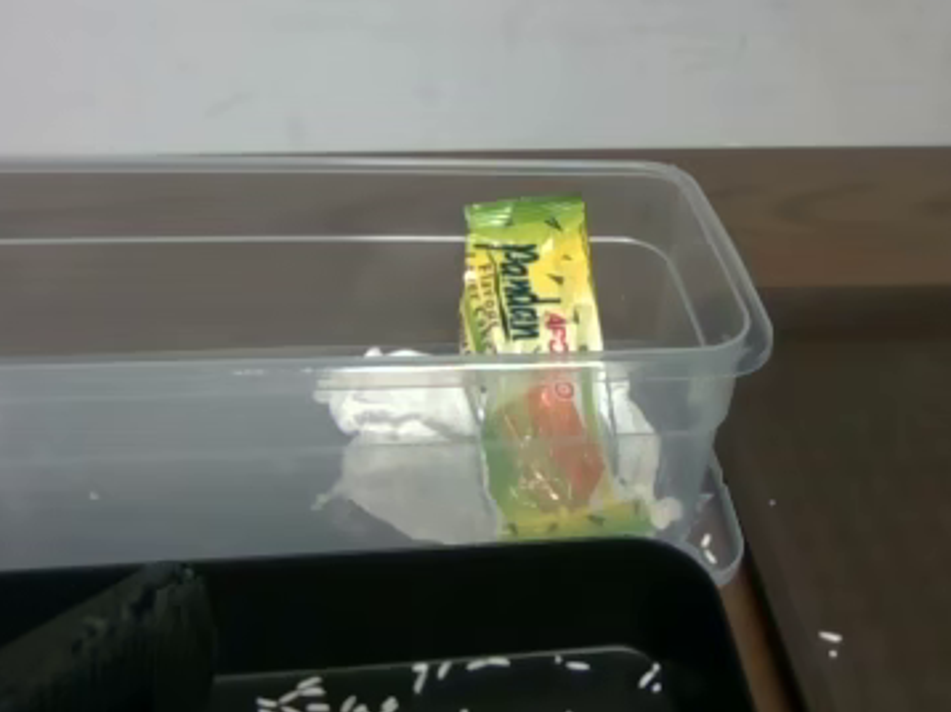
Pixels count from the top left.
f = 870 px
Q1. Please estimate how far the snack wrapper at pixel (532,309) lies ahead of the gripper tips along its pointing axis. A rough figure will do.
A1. About 8in along the axis.

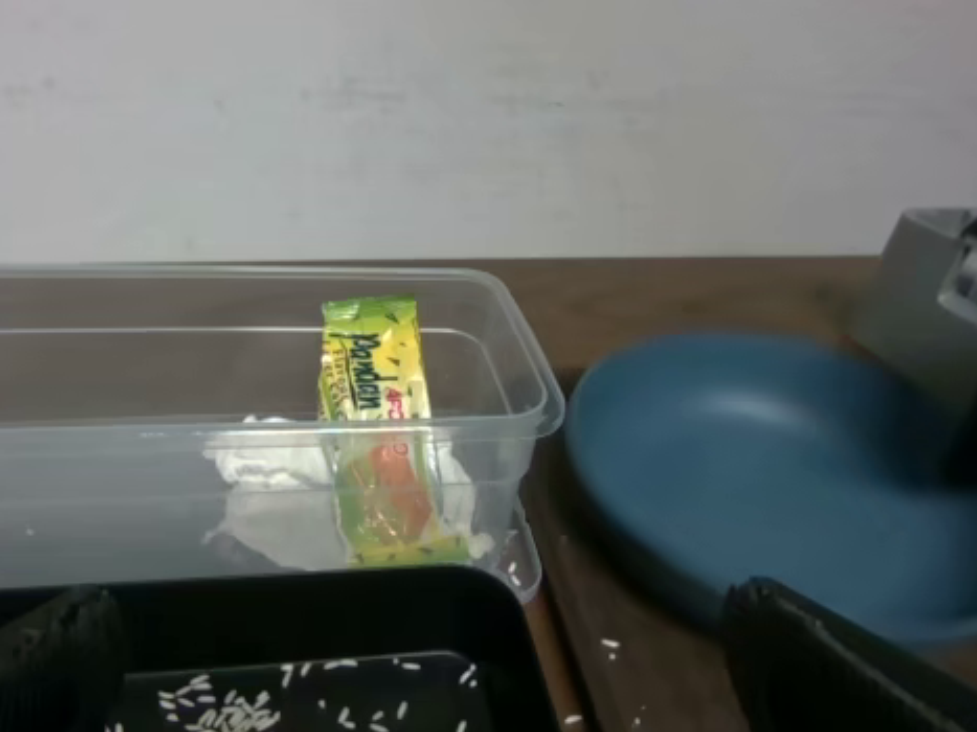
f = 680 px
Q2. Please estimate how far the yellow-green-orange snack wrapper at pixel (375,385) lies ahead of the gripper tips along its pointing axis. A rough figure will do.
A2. About 8in along the axis.

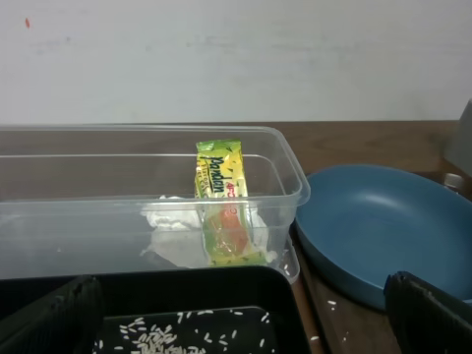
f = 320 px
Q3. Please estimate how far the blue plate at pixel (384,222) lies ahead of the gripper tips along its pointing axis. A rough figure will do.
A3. About 10in along the axis.

